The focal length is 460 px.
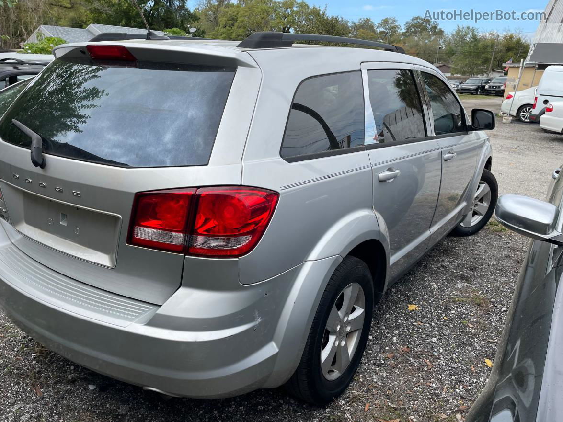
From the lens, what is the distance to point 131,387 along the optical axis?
2.54 m

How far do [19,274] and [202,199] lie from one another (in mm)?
1077

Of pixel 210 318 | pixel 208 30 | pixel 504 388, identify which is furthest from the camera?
pixel 208 30

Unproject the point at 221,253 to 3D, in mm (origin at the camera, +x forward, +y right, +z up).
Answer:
(1713, -222, -156)

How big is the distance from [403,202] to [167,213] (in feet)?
5.42

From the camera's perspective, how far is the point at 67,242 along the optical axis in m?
2.01

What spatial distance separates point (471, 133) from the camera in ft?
13.8

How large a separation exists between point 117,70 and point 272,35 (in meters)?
0.73

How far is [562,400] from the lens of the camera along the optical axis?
1134mm

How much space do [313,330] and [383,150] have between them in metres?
1.13

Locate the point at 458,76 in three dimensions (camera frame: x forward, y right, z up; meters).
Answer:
(70.30, 26.71, 20.36)

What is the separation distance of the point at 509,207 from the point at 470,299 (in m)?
2.02

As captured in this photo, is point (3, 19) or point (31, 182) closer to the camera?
point (31, 182)

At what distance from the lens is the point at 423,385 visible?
270 cm

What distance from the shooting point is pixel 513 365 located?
1377 mm

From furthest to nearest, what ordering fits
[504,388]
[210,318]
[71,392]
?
[71,392] > [210,318] > [504,388]

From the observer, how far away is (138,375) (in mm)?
1798

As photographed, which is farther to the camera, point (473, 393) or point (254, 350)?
point (473, 393)

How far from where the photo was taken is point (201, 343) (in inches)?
66.8

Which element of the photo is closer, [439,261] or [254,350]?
[254,350]

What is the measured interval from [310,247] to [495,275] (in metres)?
2.85

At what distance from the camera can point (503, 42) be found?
7058 centimetres

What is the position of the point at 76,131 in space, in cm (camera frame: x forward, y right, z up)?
(197, -88, 34)
